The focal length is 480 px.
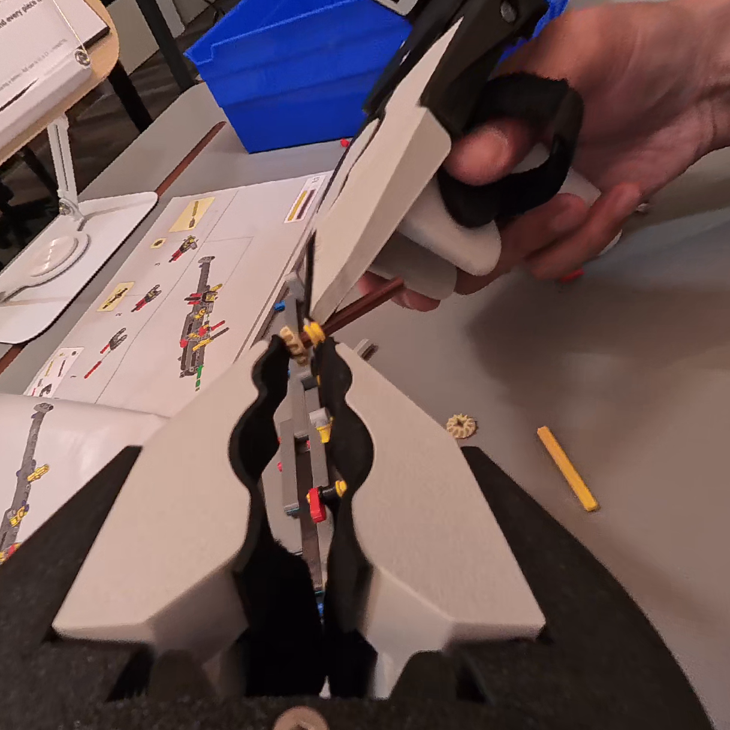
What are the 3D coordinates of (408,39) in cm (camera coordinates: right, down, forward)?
(1.4, -12.8, 20.7)

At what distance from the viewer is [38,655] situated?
0.175ft

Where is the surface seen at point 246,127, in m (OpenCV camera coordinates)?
(-0.123, -0.233, 0.489)

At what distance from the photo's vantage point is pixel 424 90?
14.6cm

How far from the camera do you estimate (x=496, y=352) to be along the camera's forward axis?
0.254 meters

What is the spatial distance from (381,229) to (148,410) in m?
0.218

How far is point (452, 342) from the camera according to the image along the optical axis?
267 mm

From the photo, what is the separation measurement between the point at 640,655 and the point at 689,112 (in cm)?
22.6

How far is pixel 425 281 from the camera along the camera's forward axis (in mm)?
188

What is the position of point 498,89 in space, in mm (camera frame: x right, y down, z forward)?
(39, -83, 161)

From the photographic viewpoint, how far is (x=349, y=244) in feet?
0.455

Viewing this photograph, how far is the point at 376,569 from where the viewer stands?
0.229ft

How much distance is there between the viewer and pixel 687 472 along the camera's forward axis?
0.193 metres

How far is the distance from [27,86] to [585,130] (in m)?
0.417

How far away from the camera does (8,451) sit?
276 mm

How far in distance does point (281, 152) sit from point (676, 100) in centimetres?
36.8
